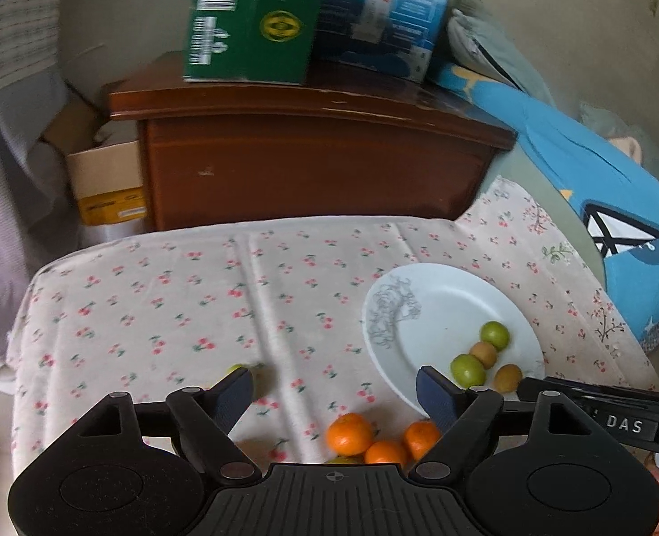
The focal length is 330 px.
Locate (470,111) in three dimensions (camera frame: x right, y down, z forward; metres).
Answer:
(0.195, -0.223, 0.404)

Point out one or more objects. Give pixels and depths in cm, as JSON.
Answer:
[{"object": "cherry-print cloth", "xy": [157, 305], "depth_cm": 28.5}]

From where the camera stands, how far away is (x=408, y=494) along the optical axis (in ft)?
0.17

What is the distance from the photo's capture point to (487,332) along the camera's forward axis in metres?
0.30

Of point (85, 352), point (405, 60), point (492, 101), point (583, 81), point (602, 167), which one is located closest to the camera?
point (85, 352)

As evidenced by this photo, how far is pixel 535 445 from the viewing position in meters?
0.06

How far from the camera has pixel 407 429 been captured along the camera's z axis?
0.738 ft

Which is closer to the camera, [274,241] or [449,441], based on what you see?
[449,441]

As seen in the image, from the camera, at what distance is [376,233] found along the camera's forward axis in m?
0.43

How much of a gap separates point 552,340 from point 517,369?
5.09 inches

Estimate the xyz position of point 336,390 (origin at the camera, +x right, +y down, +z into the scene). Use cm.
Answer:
(0.5, 10.0, 25.9)

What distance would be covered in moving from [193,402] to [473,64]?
61.3 cm

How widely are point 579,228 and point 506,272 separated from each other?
0.13 metres

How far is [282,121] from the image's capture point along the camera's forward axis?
32.0 cm

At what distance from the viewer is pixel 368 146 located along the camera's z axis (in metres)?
0.37

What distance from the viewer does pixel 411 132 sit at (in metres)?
0.37

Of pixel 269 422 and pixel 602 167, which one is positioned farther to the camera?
pixel 602 167

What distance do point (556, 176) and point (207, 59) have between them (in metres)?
0.42
